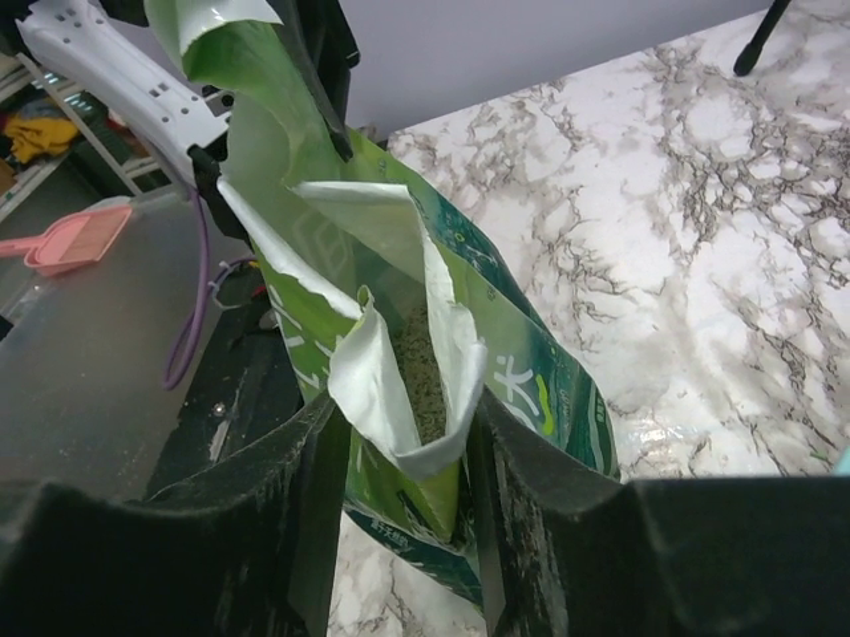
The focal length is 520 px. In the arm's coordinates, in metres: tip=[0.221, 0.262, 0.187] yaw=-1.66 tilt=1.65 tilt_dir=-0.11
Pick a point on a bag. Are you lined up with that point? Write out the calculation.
Bag: at (355, 332)
Where the gripper would land, going straight down: (407, 390)
Offset right in the image: about -0.004 m
Offset up in the image: about 0.001 m
Image right, in the arm's axes = (cos(yaw), sin(yaw)) = (cos(-1.66), sin(-1.66)) = (-0.089, -0.996)
Image up, in the arm's axes = (-sin(yaw), cos(yaw)) = (0.996, -0.089)
Move = offset right * image right + offset up * image up = -0.004 * (-0.089, -0.996) + 0.001 * (0.996, -0.089) = (0.001, 0.004) m
Target = tip + move = (0.221, 0.262) + (0.001, 0.004) = (0.222, 0.266) m
Length of the move = sqrt(0.001^2 + 0.004^2) = 0.004 m
Lined up (within 0.02 m)? 0.004 < 0.02, so yes
